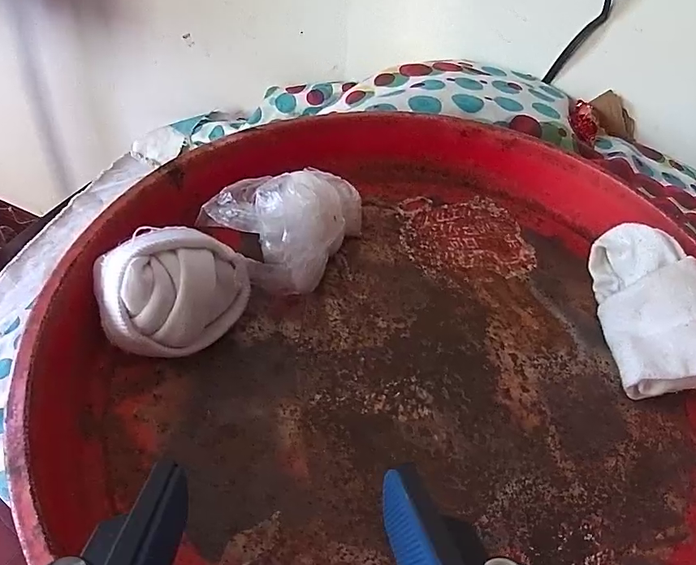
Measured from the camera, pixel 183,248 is 17.8 cm away.
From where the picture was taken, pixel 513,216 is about 28.5 cm away.
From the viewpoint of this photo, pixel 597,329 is 22.2 cm away.
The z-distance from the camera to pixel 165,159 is 59.6 cm.
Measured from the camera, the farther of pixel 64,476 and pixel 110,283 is pixel 110,283.
